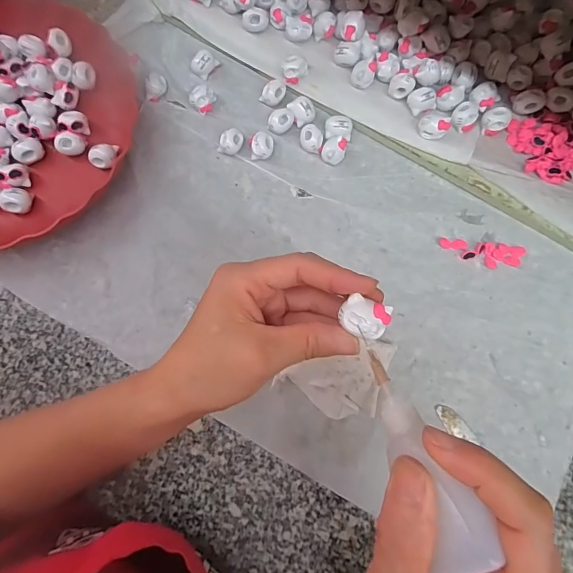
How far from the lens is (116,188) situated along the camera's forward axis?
1.203 ft

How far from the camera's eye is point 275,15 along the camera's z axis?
37.0 cm

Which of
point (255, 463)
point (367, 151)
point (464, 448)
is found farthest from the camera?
point (367, 151)

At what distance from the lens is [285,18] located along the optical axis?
14.44 inches

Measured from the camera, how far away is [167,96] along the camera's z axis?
38.8cm

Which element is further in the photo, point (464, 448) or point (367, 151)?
point (367, 151)

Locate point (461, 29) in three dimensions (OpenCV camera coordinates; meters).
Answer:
(0.160, -0.238, 0.354)

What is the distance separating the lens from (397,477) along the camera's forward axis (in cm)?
17.5

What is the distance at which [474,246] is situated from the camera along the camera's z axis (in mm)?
372

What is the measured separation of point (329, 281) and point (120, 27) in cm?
35.7

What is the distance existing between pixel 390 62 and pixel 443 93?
5.7 cm

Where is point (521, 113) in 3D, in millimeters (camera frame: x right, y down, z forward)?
(218, -163, 370)

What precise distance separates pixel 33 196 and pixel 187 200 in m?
0.14

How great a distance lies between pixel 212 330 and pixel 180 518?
203 mm

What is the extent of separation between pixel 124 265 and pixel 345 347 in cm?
22.8

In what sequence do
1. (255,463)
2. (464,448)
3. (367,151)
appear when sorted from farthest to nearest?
(367,151) → (255,463) → (464,448)

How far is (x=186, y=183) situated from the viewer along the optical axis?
37.6 cm

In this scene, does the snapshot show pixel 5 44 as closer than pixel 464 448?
No

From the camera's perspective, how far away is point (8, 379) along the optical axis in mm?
349

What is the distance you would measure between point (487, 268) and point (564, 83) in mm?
186

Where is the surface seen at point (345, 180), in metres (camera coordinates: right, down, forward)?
(0.055, -0.103, 0.381)

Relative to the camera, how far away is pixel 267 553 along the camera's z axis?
0.34 m
